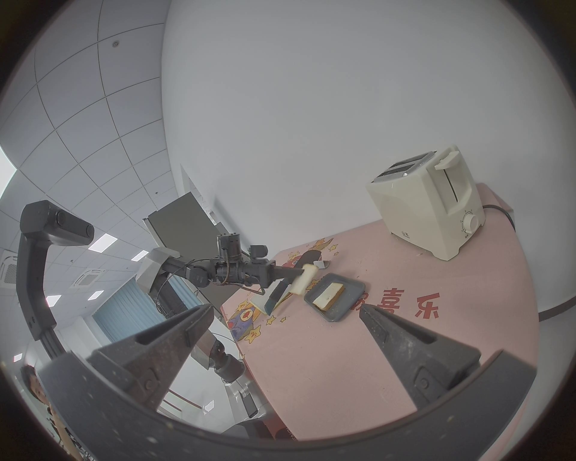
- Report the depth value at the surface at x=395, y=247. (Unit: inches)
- Roughly 13.3 inches from the viewpoint.
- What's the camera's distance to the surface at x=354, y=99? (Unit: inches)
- It's roughly 13.2 inches from the lens.
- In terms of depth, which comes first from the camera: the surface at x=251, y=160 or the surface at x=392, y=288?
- The surface at x=392, y=288 sits closer.
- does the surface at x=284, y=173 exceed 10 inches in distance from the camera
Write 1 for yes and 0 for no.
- 1
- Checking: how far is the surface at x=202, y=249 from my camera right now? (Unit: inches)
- It's about 47.6 inches away.
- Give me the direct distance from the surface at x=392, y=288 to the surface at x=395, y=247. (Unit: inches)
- About 5.2 inches.
